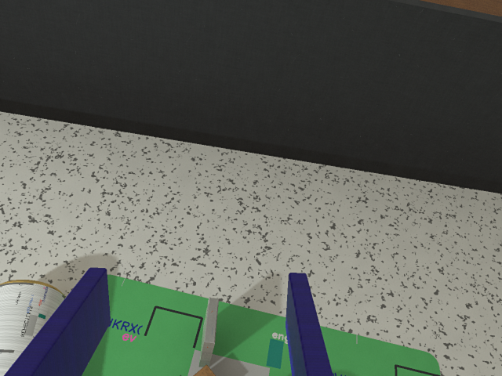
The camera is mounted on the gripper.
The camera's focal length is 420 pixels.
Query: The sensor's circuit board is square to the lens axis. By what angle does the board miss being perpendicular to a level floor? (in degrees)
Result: 47°
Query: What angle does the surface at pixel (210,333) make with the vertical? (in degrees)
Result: 90°
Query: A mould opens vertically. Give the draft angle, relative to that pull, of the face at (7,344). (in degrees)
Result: 82°
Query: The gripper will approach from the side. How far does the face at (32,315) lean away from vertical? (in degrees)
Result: 61°
